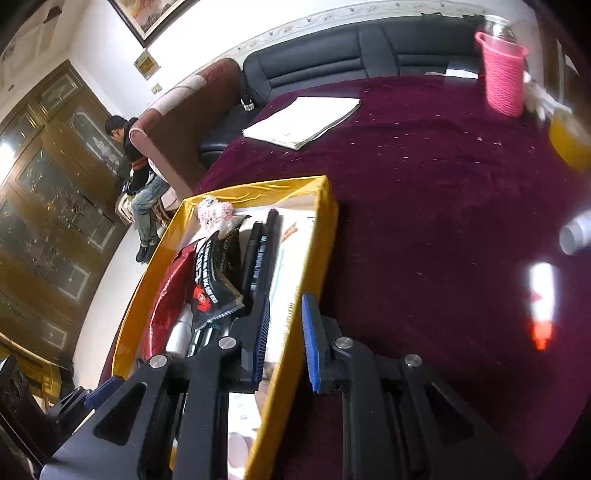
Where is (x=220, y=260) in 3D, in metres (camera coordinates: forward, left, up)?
(0.214, 0.062, -0.018)

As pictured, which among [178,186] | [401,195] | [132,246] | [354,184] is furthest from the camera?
[132,246]

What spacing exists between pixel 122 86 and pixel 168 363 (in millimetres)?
3021

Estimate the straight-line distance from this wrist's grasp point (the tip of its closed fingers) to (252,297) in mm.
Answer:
79

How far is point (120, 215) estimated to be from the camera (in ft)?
6.62

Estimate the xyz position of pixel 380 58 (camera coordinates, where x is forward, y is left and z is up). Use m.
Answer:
(0.802, -0.495, 0.948)

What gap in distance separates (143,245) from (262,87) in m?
1.57

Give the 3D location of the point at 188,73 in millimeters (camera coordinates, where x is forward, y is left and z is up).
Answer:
(1460, 836, 1483)

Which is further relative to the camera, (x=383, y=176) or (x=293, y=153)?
(x=293, y=153)

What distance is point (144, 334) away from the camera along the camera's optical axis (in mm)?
225

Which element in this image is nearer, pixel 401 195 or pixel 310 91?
pixel 401 195

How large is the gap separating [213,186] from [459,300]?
14.86 inches

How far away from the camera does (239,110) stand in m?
1.28

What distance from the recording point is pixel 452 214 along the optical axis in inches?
6.85

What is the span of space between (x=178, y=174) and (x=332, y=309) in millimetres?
1241

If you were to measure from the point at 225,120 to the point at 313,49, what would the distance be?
0.70 m

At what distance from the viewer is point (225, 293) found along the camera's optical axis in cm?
18.8

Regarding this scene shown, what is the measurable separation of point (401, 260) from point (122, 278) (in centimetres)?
242.2

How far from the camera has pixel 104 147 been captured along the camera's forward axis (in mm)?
2021

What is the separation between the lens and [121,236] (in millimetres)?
2396

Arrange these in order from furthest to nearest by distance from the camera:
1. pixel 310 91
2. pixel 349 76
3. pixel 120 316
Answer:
pixel 120 316
pixel 349 76
pixel 310 91

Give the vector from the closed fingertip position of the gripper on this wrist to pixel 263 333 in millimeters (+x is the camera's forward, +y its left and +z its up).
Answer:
(-41, 10, -1)

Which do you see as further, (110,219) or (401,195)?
(110,219)

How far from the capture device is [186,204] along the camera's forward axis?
0.31m

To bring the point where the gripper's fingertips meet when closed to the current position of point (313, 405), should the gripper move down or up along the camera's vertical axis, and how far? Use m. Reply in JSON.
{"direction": "down", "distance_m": 0.089}

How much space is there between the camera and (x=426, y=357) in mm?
126

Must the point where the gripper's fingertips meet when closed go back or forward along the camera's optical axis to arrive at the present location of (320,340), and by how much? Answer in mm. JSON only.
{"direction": "back", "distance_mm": 49}
